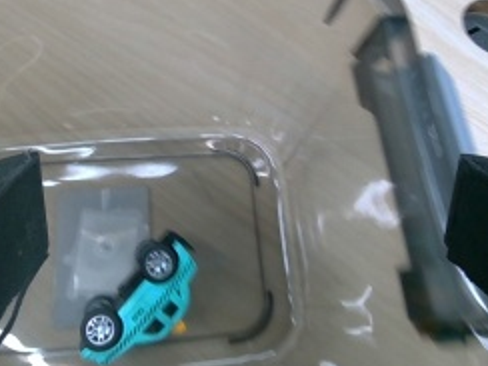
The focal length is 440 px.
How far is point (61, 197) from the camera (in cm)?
24.5
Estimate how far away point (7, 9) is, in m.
0.17
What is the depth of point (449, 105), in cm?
14.8
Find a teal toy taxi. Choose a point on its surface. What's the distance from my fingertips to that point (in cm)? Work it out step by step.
Where the fingertips would meet: pixel (239, 165), depth ≈ 11.2 cm
Teal toy taxi: pixel (131, 319), depth ≈ 18.7 cm
Forward = object depth − fingertip depth = 18.7 − 11.2 = 7.5 cm
Right of the fingertips ≈ -4.1 cm
Down from the fingertips ≈ 7.1 cm
Distance = √(forward² + right² + down²) = √(7.5² + (-4.1)² + 7.1²) = 11.1 cm
